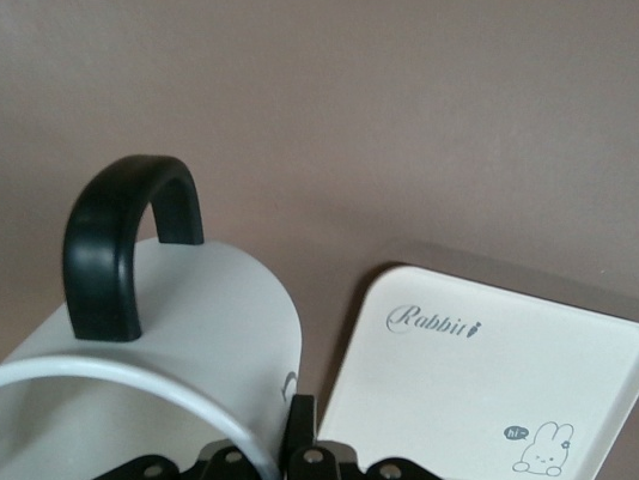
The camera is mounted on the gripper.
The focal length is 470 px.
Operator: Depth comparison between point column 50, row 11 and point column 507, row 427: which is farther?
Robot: point column 507, row 427
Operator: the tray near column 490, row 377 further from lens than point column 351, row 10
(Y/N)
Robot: Y
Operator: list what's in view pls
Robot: A white mug-like container with a black handle, a white tray with a rabbit drawing, a brownish surface and part of a black gripper.
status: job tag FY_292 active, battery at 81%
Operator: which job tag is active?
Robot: The active job tag is FY_292.
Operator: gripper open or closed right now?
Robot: I can't tell for sure, as only part of the black gripper shows at the bottom edge.
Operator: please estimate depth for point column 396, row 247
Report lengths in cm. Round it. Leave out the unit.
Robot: 38
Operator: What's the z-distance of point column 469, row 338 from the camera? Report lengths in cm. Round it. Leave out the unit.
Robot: 41
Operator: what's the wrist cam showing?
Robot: A white cup-like container with a black handle sits next to a white rounded-corner tray with rabbit artwork on a plain brownish surface, with black gripper parts at the bottom edge.
